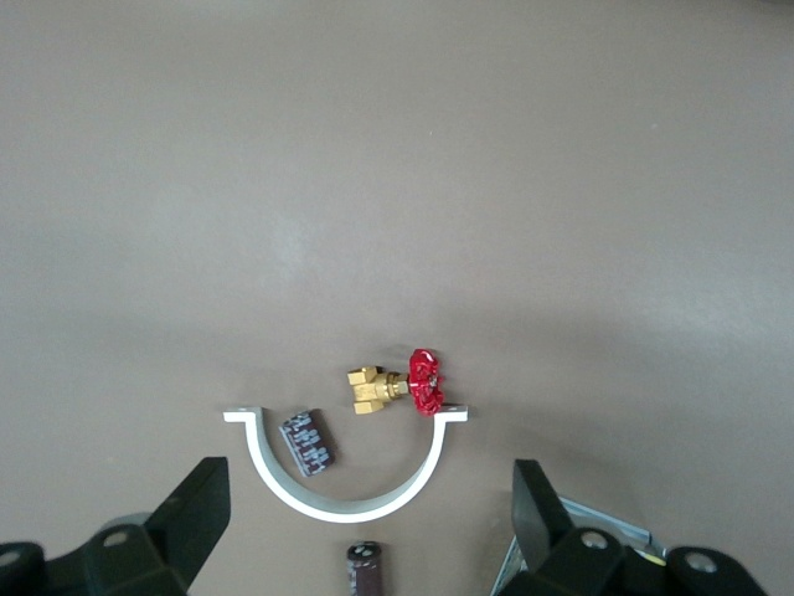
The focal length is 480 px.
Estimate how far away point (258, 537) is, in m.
0.417
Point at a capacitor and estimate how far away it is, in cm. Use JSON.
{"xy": [362, 568], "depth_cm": 38.7}
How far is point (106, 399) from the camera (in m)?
0.425
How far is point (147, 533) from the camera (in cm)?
11.1
